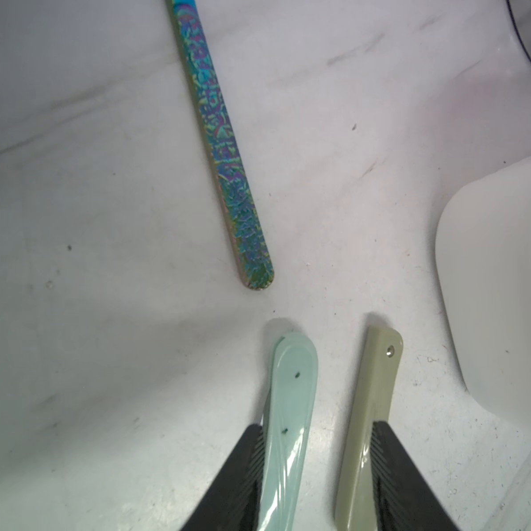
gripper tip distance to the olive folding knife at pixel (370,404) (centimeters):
6.0
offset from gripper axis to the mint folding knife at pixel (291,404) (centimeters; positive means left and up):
[0.6, -2.3]
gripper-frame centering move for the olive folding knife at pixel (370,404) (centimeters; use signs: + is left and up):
[-3.1, -3.3]
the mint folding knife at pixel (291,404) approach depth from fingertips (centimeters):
3.1
